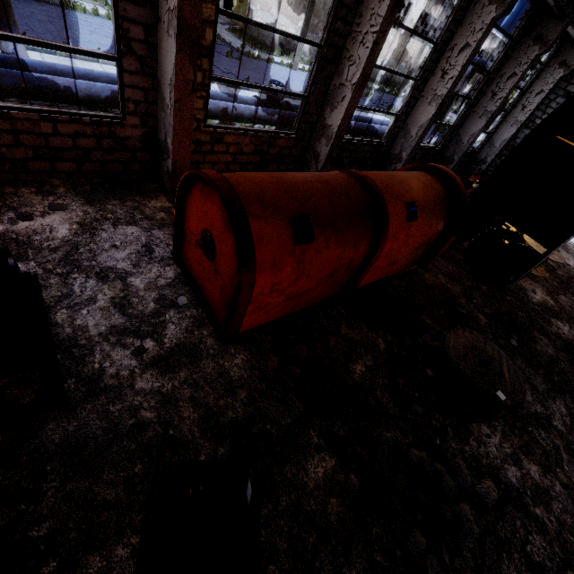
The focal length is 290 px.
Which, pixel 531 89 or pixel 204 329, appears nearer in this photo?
pixel 204 329

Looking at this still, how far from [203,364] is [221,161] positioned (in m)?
5.54

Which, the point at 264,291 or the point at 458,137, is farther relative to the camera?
the point at 458,137

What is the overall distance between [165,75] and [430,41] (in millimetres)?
8186

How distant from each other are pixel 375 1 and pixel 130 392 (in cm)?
907

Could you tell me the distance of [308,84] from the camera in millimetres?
7477

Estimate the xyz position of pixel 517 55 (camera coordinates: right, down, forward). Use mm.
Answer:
(9053, -9088, 11250)

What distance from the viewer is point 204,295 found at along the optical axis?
501 centimetres

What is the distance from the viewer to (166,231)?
19.3ft

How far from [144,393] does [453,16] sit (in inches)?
489

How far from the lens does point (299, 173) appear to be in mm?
4801

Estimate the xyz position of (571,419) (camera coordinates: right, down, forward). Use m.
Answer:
(5.95, 2.76, 6.00)

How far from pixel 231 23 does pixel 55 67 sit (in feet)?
107

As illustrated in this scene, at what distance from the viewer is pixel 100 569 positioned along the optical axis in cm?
260

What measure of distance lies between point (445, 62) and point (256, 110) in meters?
6.45

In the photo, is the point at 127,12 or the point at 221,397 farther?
the point at 127,12

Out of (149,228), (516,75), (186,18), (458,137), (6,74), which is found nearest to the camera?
(186,18)

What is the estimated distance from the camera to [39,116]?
4.95 metres

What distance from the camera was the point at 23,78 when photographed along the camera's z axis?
6.77m

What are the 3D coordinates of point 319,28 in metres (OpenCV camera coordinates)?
(3.28, -25.95, 28.78)

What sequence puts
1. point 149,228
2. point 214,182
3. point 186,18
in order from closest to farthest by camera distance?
1. point 214,182
2. point 186,18
3. point 149,228

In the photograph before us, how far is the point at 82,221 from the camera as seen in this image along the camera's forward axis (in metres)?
5.29

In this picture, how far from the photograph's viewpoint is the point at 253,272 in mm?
3711
